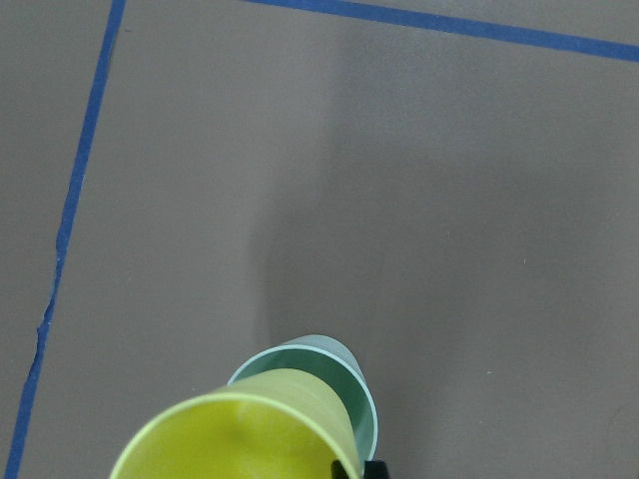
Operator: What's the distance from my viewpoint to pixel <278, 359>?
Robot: 26.3 cm
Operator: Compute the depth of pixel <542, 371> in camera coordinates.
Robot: 28.9 cm
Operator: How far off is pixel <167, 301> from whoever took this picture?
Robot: 31.7 cm
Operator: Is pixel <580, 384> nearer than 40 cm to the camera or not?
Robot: yes
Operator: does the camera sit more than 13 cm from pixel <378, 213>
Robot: yes
